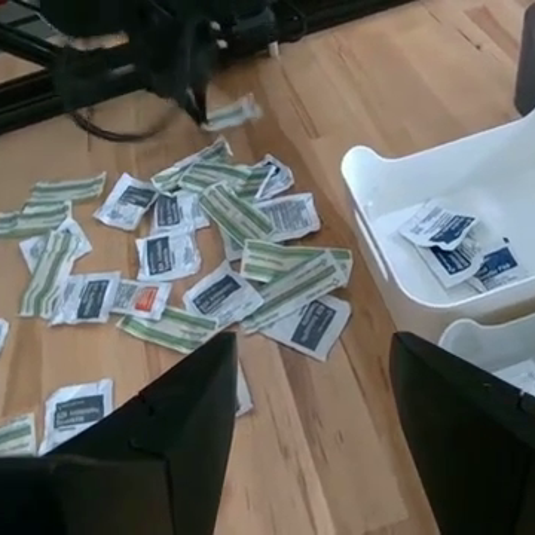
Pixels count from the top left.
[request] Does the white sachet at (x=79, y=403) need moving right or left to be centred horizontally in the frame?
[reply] Right.
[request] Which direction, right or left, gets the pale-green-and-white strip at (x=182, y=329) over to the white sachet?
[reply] Left.
